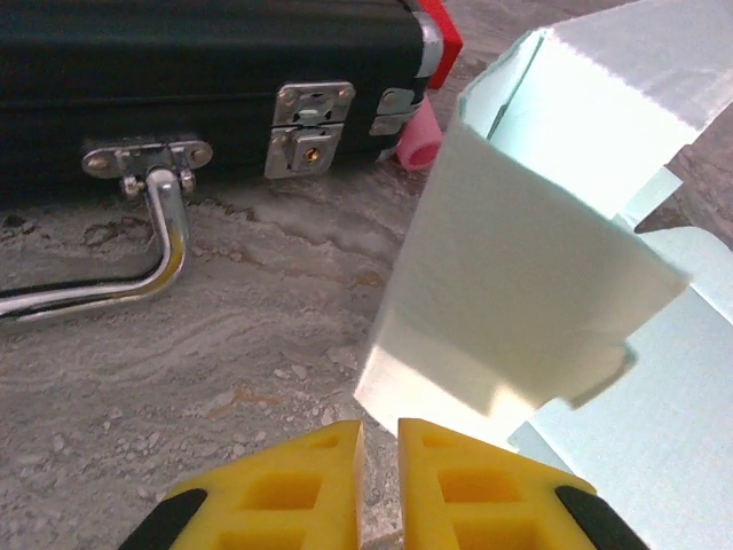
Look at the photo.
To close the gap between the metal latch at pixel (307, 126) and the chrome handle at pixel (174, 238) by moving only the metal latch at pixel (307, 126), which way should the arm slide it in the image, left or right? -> left
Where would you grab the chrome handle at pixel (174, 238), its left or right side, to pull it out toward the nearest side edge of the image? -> left
